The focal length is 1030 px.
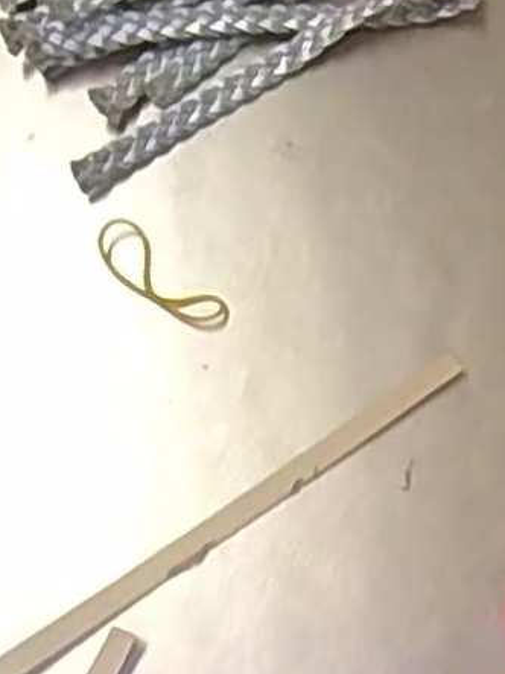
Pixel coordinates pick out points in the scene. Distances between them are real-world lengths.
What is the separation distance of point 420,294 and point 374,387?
3.7 cm

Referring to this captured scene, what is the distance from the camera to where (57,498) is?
34.1 cm

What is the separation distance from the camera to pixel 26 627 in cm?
32.5

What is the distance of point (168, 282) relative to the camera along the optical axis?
0.364 meters

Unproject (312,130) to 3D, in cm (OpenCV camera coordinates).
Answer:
(2.3, -7.8, 38.1)

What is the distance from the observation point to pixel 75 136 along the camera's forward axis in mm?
390

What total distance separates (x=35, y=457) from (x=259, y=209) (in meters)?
0.117

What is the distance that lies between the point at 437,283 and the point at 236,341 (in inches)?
2.86

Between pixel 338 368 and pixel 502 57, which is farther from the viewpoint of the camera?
pixel 502 57

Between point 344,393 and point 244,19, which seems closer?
point 344,393

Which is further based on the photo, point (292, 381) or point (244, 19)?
point (244, 19)

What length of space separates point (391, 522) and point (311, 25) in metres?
0.192

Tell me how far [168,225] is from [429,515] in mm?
137

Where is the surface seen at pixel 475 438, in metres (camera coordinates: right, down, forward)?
(0.073, 0.033, 0.334)

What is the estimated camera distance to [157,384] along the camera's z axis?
0.351m

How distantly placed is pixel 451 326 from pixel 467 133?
0.078 meters

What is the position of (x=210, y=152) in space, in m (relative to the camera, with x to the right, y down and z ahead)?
(-0.016, -0.069, 0.383)

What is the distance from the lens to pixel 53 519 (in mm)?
338

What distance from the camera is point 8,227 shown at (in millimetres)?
381

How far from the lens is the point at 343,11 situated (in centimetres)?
38.8

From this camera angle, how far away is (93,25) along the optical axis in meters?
0.390
